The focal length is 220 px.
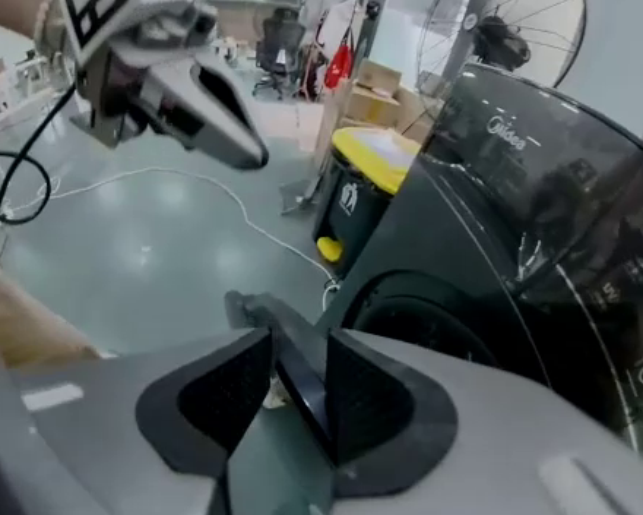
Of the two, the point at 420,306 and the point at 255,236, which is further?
the point at 255,236

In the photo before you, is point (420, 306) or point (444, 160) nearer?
point (444, 160)

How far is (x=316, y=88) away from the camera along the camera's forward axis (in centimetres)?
240.8

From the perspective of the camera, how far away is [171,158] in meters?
1.135

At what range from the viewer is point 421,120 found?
934 millimetres

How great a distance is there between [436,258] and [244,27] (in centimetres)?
646.8

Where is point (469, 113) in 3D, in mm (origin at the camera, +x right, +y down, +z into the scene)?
(153, -136, 172)

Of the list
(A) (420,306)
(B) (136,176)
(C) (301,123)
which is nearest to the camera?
(A) (420,306)

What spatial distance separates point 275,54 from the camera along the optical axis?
1901 mm

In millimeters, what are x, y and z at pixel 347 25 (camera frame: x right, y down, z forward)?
(370, -2607, 1712)

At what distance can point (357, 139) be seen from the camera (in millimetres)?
631

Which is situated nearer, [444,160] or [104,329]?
[444,160]

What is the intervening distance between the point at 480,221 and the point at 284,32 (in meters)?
2.906

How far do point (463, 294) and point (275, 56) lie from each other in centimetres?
300.9

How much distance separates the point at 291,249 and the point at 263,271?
6.71 inches

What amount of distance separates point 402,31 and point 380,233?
172.6cm

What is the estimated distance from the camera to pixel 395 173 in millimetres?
559

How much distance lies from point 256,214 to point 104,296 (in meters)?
0.757

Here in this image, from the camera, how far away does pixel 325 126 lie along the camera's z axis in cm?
120.6

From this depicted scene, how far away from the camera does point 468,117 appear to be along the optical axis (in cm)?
17.4

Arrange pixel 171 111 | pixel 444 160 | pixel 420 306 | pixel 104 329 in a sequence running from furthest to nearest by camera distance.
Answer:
pixel 104 329, pixel 420 306, pixel 444 160, pixel 171 111

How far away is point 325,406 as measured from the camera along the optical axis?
0.346 feet

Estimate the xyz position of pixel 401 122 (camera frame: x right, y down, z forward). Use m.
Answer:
(0.444, -0.707, 1.023)
